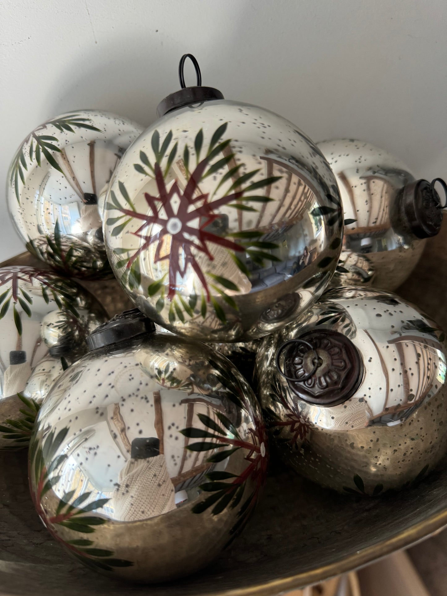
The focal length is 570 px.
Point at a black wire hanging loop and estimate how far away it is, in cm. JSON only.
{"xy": [314, 360], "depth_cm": 25.1}
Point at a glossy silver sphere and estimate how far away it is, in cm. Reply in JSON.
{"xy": [146, 454], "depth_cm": 22.3}
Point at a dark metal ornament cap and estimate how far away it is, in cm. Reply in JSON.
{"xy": [321, 367], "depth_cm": 25.1}
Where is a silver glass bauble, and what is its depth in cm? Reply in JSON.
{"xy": [221, 219], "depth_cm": 21.4}
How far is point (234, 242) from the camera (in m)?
0.215
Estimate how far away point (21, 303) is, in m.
0.304
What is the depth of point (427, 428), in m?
0.265
